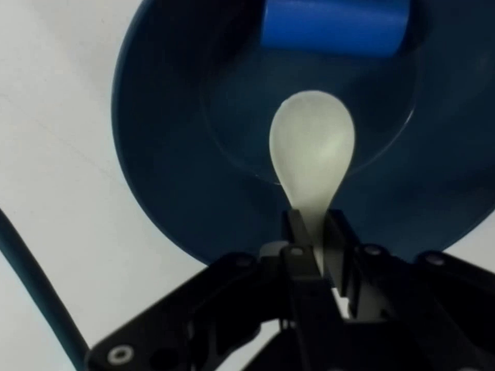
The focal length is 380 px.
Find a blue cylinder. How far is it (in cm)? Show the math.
Location: (355, 27)
Endpoints: (262, 28), (406, 28)
Apparent size = 406 − 262 = 144 px
Physical size ≈ 6.0 cm
Distance = focal length × physical size / apparent size = 380 × 6.0 / 144 = 15.8 cm
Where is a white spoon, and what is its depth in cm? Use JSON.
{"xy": [312, 132], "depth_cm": 17.1}
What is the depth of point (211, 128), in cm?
21.3
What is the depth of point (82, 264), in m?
0.29
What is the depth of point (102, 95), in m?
0.21
